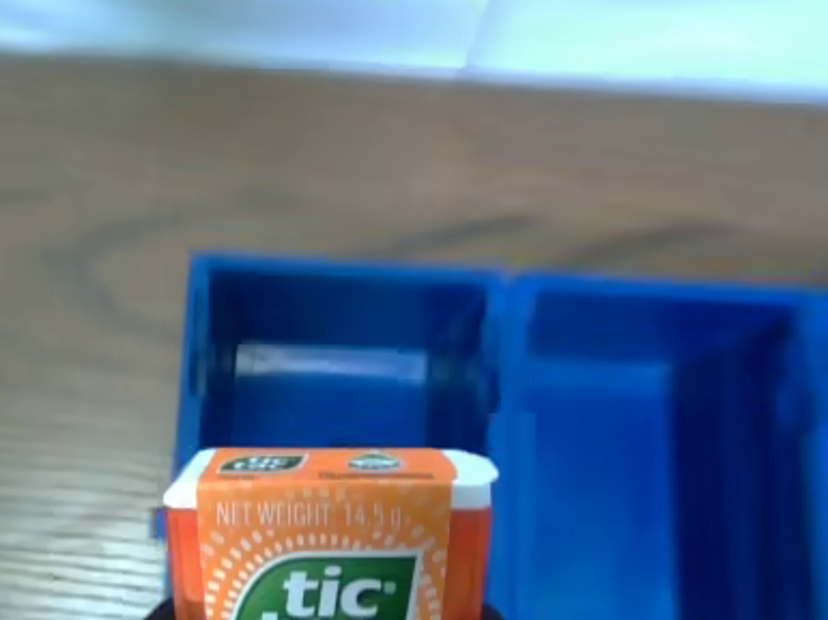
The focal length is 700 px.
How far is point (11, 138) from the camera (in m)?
0.307
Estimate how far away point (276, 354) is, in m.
0.284
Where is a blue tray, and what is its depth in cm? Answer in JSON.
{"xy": [747, 440], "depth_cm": 23.7}
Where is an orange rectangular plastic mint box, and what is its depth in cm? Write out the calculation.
Location: (325, 537)
Opposite edges: (177, 612), (478, 612)
Span in the image = 478 - 177 = 301 px
Physical span: about 3.5 cm
Distance from the camera = focal length * physical span / span in the image = 700 * 3.5 / 301 = 8.1 cm
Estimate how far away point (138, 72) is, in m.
0.315
